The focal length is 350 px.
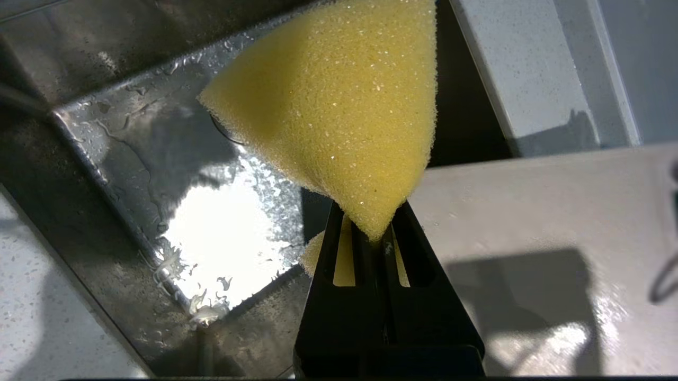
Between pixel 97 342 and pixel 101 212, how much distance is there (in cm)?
23.9

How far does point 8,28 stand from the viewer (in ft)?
0.996

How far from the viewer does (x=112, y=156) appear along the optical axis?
0.501 m

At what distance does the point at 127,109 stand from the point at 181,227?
193 millimetres

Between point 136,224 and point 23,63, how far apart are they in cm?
23.5

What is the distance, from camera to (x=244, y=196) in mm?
561

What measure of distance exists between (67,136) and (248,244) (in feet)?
0.953

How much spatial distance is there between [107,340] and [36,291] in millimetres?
67

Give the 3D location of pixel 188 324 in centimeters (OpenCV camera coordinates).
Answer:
(-22.7, 19.3, 50.9)

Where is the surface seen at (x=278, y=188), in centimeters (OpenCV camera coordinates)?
(-10.6, -1.1, 58.3)

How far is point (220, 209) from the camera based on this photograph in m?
0.544

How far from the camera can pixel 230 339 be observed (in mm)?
523

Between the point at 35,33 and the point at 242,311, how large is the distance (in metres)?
0.424

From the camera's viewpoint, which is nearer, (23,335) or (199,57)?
(23,335)

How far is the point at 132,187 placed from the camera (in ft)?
1.678

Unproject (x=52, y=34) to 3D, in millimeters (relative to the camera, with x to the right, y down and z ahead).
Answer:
(-284, -158, 334)

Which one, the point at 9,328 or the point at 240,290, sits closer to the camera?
the point at 9,328

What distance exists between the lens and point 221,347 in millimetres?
512

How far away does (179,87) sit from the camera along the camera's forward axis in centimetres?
52.6

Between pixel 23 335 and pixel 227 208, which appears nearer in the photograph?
pixel 23 335

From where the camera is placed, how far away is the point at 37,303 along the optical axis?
0.894 feet
